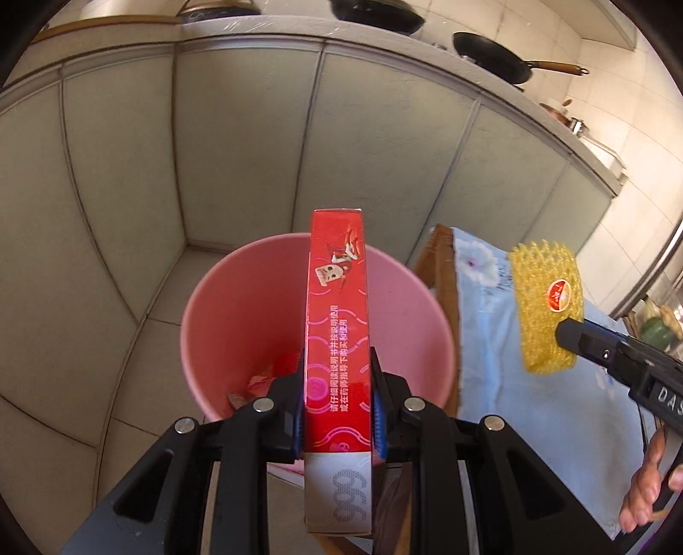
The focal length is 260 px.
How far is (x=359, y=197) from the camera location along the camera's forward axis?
0.706 m

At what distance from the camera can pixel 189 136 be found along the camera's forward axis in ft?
1.774

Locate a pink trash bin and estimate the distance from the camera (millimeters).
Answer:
(239, 324), 264 millimeters

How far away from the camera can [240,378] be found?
29.3 centimetres

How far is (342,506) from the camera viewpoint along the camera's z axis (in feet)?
0.220

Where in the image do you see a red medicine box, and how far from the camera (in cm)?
(337, 324), 9.7 cm

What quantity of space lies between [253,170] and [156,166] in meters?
0.275

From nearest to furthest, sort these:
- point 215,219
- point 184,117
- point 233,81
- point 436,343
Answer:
point 436,343
point 233,81
point 184,117
point 215,219

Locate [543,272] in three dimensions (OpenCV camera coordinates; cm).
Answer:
(12.2, -1.1, 12.3)

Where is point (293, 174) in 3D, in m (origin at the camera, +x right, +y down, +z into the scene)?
(-0.125, -0.310, 0.654)

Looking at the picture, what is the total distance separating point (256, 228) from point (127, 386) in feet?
2.016

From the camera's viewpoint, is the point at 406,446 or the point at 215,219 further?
the point at 215,219

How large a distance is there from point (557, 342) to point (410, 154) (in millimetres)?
625

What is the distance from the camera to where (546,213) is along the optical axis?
0.682 m

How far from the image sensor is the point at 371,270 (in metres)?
0.281

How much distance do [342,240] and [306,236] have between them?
0.162 m

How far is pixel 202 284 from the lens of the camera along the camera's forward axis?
0.199 meters

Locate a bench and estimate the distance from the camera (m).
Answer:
(534, 385), 0.216 m

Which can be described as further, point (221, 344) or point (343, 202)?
point (343, 202)

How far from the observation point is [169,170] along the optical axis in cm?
57.3
